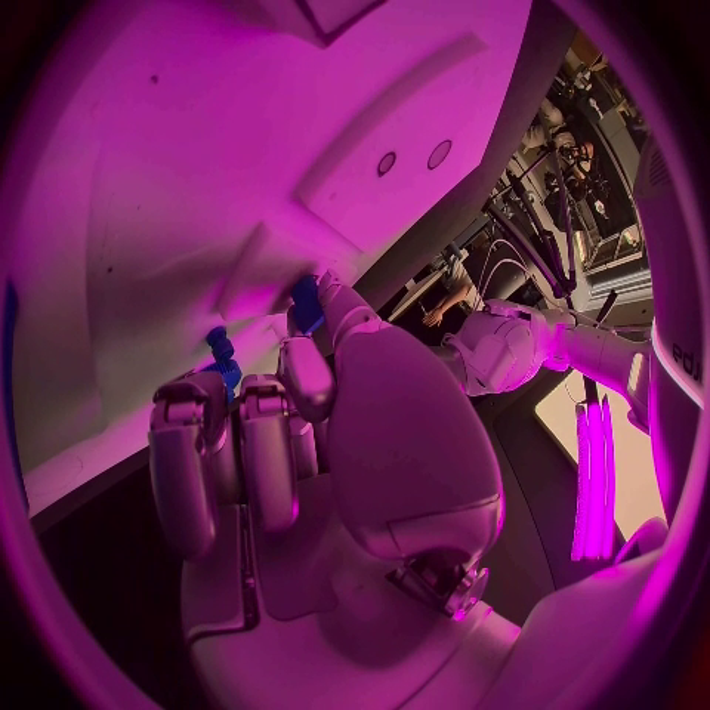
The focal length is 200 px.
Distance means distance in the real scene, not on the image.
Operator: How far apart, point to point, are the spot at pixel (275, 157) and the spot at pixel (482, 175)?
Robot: 0.301 metres
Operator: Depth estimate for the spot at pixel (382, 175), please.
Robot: 0.088 metres
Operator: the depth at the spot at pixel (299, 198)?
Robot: 0.077 metres
